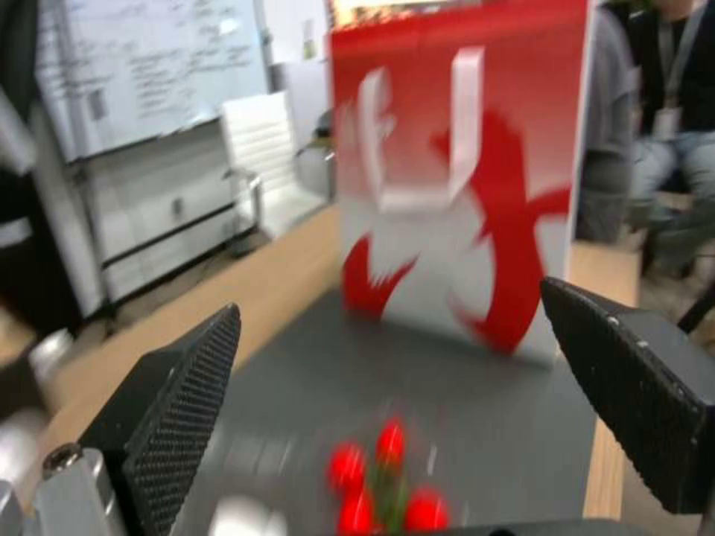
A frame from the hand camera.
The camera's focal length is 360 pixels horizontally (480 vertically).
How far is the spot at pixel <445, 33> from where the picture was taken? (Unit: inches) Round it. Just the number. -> 13
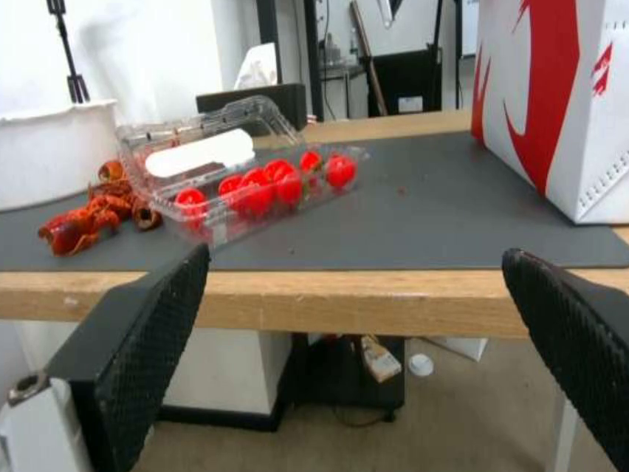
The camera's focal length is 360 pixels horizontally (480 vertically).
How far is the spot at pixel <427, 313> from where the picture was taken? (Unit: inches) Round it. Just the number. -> 8
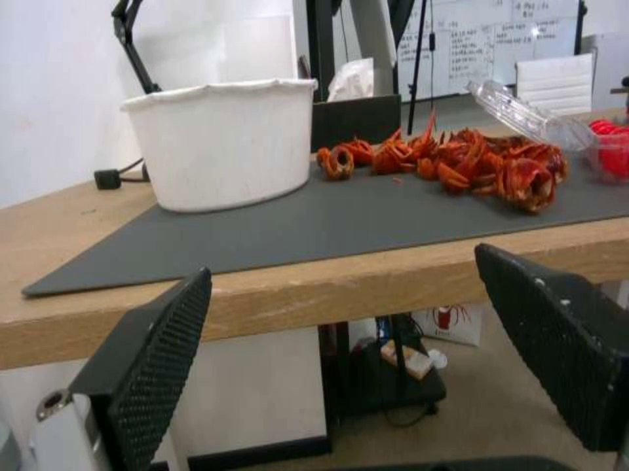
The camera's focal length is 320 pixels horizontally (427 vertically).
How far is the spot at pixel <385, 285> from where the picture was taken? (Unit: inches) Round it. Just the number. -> 7
